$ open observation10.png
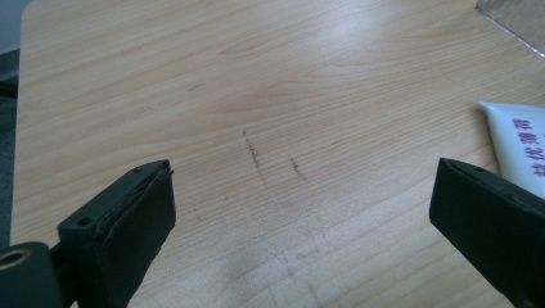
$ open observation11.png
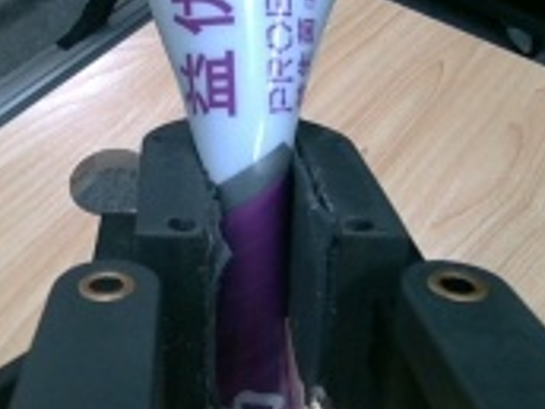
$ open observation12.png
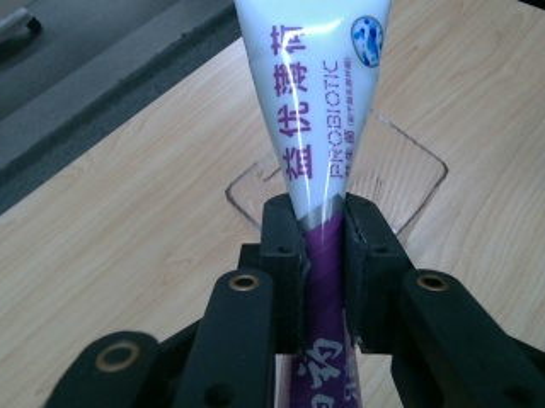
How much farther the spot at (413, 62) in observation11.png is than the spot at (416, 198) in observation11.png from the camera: seven centimetres.
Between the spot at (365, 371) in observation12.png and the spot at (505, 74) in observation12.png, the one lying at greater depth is the spot at (505, 74) in observation12.png.
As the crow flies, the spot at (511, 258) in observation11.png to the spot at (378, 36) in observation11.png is eighteen centimetres.
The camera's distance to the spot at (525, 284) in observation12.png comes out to twenty-eight centimetres.
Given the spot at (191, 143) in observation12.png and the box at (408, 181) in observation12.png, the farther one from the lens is the spot at (191, 143) in observation12.png.
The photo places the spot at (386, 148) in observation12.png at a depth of twenty-six centimetres.
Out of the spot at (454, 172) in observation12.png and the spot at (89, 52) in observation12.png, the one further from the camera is the spot at (89, 52) in observation12.png.
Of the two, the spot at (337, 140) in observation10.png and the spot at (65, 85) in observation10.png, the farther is the spot at (65, 85) in observation10.png.
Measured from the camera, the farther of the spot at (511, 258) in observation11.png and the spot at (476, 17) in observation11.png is the spot at (476, 17) in observation11.png.
